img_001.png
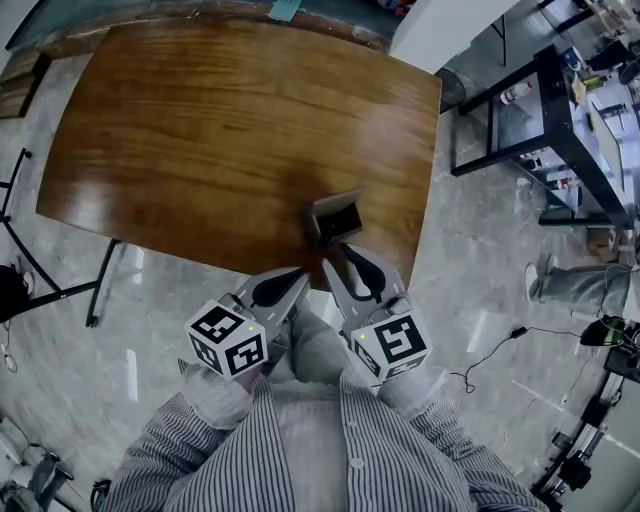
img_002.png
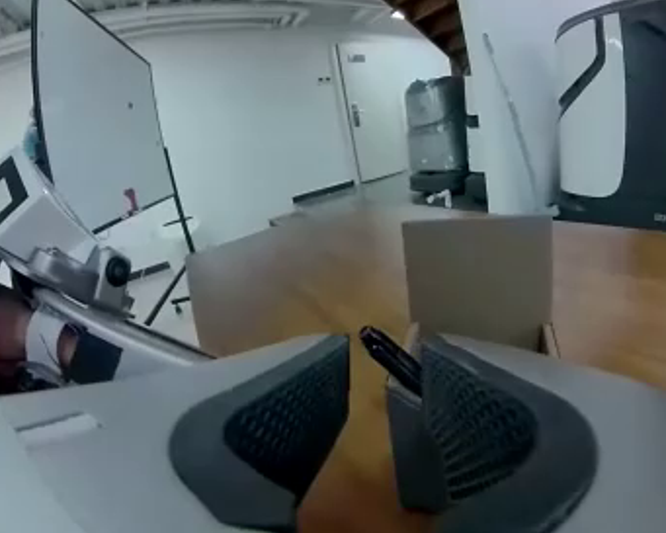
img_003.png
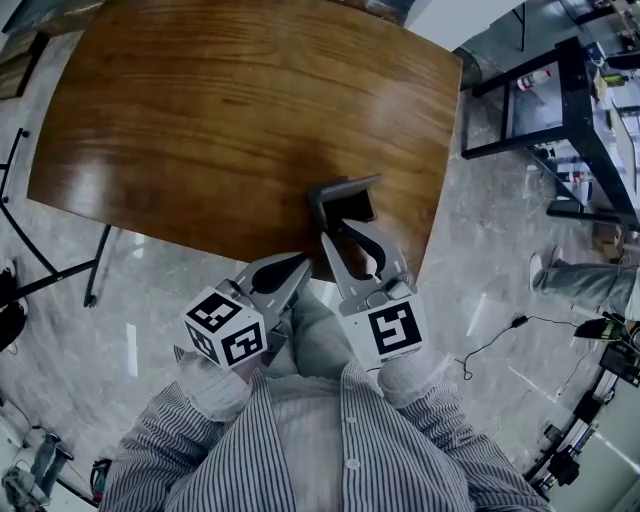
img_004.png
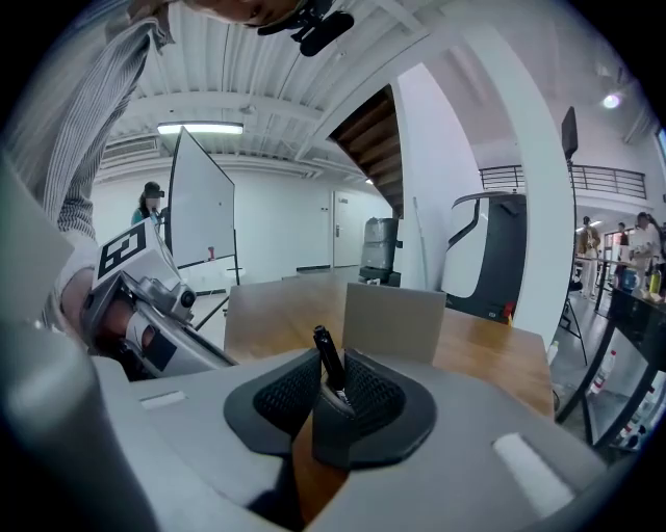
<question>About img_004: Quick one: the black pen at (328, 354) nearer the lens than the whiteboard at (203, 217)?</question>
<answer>yes</answer>
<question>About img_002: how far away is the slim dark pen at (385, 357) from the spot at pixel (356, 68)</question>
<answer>The distance is about 4.13 metres.</answer>
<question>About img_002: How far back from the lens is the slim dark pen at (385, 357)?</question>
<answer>Its depth is about 0.13 metres.</answer>
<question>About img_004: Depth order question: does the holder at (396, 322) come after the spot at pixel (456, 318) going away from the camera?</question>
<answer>no</answer>
